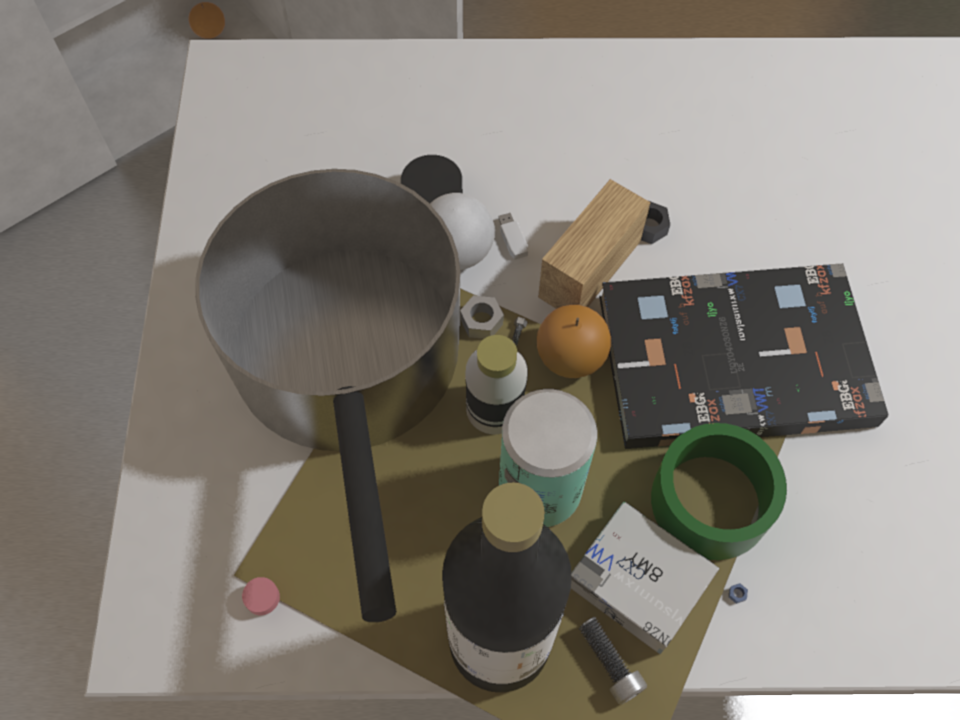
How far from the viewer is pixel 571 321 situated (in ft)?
2.695

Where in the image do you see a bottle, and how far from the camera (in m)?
(494,382), 0.766 m

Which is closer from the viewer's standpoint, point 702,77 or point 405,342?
point 405,342

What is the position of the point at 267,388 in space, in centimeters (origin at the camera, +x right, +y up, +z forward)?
(-15.3, -2.1, 73.5)

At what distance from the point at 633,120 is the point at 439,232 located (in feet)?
0.942

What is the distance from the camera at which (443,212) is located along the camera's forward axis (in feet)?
2.823

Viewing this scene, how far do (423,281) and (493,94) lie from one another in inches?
8.95

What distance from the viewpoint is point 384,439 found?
2.714 feet

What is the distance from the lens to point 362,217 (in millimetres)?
867

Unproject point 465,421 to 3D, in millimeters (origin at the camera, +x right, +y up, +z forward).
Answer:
(-12, -51, 843)

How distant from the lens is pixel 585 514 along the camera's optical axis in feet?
2.648

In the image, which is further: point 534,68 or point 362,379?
point 534,68

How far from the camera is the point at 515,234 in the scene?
36.08 inches

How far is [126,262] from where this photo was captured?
1835mm

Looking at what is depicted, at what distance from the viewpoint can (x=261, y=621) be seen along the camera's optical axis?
770mm

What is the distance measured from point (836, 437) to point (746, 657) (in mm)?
201

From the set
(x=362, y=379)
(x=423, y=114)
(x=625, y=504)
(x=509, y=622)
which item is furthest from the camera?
(x=423, y=114)

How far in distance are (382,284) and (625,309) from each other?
8.38 inches
